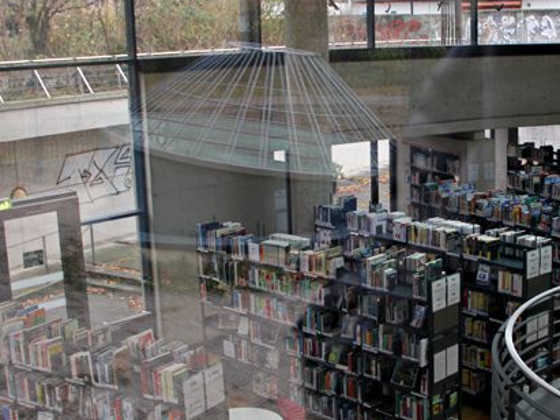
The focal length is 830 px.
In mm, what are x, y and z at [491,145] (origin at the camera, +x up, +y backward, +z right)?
(890, -11186, 2894)

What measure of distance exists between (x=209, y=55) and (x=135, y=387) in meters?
5.17

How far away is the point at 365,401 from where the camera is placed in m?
6.57

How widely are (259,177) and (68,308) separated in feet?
8.58

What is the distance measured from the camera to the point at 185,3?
30.3 feet

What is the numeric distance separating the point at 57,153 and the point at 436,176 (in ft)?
16.3

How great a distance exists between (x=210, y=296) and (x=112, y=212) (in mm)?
1826

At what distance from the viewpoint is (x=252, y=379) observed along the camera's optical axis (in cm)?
718

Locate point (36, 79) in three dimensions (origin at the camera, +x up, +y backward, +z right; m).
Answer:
(1.25, -8.32, -2.33)

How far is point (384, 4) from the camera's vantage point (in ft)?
34.1

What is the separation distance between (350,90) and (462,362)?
13.6 feet

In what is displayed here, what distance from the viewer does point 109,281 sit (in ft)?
29.0

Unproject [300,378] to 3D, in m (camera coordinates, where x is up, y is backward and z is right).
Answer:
(-1.41, -6.99, 0.18)

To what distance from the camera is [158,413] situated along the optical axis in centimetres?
492

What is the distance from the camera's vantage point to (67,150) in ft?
28.6

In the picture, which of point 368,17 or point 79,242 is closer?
point 79,242

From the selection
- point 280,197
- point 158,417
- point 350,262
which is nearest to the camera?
point 158,417

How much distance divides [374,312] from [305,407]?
3.65ft

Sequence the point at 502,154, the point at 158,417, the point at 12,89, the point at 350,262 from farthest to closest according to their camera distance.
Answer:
the point at 502,154
the point at 12,89
the point at 350,262
the point at 158,417

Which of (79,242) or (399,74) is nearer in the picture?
(79,242)

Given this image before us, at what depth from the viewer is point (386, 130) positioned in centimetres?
1057

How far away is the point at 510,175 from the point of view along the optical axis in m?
10.2
